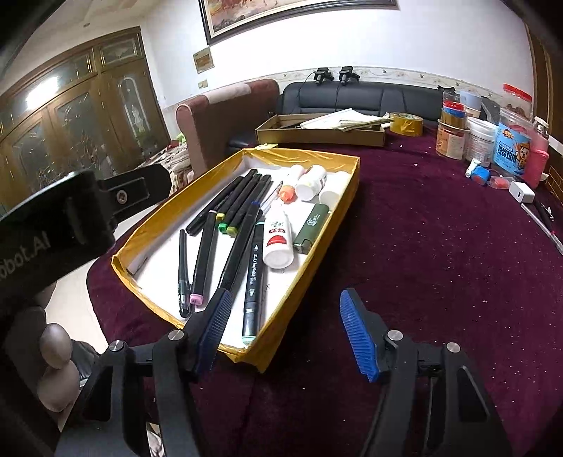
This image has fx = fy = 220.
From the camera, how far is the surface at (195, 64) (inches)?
70.1 inches
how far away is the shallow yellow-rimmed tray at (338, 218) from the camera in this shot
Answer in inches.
9.0 inches
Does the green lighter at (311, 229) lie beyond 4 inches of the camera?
Yep
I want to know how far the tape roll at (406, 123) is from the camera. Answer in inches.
18.2 inches
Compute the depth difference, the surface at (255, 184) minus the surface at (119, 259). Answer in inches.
5.0 inches
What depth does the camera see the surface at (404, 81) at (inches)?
43.6 inches
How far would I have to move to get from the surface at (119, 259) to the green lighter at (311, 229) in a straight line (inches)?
9.5 inches
